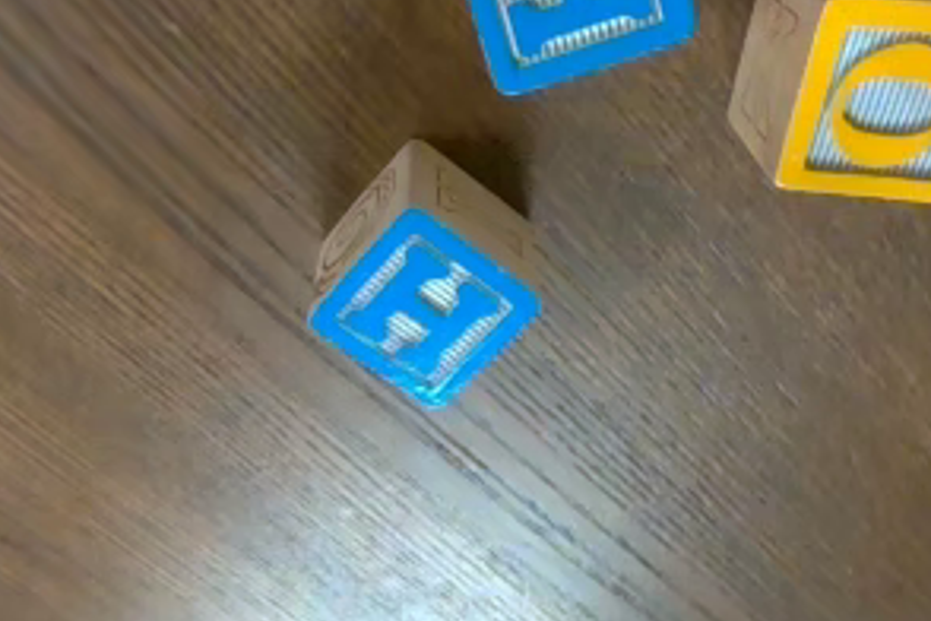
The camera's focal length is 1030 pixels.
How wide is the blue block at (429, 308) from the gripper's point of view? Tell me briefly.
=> About 29 millimetres.
